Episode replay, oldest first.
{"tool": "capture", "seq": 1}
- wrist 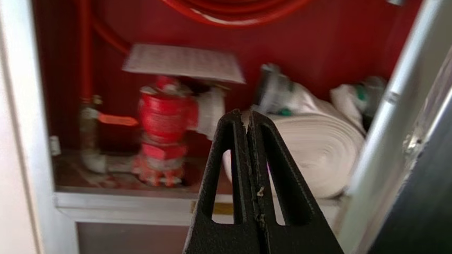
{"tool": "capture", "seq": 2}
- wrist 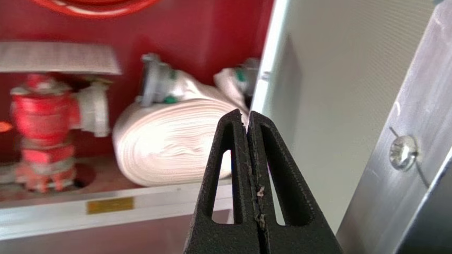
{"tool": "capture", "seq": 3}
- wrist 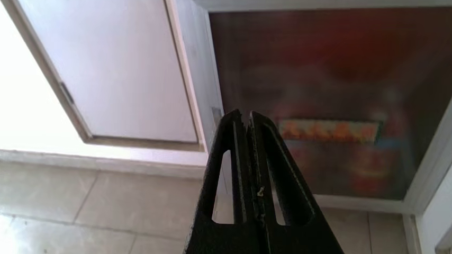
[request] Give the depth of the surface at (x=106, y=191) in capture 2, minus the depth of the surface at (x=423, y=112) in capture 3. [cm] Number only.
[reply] -16.9
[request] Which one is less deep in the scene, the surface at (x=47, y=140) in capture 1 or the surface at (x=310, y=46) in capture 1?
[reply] surface at (x=47, y=140) in capture 1
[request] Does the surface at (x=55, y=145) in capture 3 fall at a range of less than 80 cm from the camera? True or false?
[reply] false
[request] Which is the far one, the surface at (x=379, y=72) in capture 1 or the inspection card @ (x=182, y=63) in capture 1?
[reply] surface at (x=379, y=72) in capture 1
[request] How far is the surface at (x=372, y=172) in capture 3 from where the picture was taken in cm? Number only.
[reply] 106.0
